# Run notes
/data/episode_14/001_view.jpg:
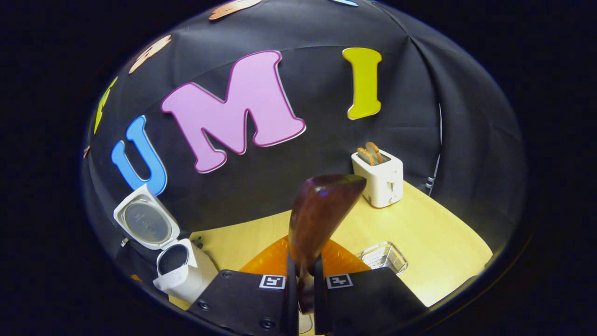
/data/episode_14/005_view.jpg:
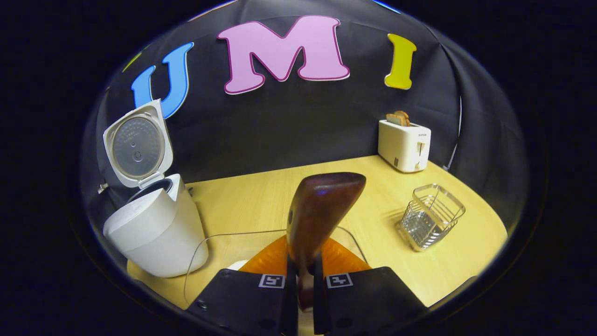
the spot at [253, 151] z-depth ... 47.7 centimetres.
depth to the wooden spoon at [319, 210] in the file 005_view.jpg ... 6.4 centimetres.
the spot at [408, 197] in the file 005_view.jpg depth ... 31.7 centimetres.
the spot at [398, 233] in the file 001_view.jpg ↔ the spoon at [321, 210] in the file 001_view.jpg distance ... 43.2 centimetres.
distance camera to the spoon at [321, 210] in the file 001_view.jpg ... 6.3 centimetres.
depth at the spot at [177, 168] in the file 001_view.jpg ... 35.8 centimetres.
